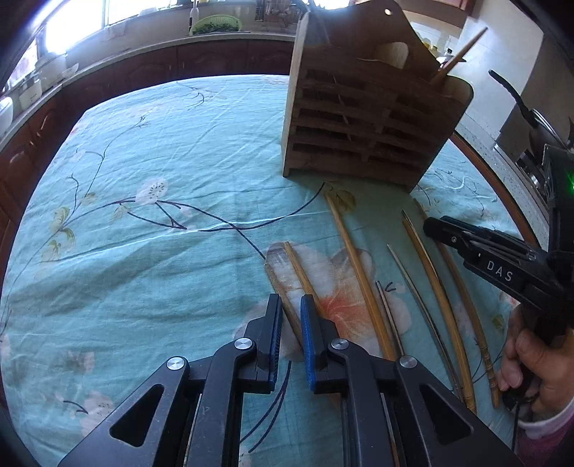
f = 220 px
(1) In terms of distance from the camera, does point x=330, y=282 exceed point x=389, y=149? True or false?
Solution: false
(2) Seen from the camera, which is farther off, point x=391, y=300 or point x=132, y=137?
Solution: Point x=132, y=137 sits farther back.
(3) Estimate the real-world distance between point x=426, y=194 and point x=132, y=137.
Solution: It's about 38.4 cm.
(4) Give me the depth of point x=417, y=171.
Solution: Estimated at 21.0 cm.
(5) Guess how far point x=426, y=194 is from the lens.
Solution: Looks like 23.4 cm.
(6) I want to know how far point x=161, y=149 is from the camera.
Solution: Around 21.3 cm.
